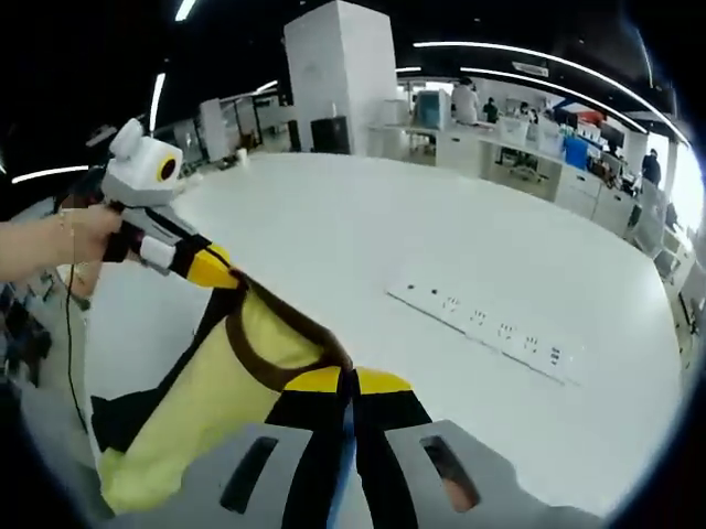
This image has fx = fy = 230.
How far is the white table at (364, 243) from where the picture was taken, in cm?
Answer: 41.9 centimeters
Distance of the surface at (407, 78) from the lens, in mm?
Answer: 4105 millimeters
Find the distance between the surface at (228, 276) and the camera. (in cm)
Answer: 18.7 centimeters
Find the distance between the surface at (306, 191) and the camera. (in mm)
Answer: 669 millimeters
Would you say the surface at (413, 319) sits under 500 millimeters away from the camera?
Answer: yep
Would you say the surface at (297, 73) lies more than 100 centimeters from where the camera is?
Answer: yep
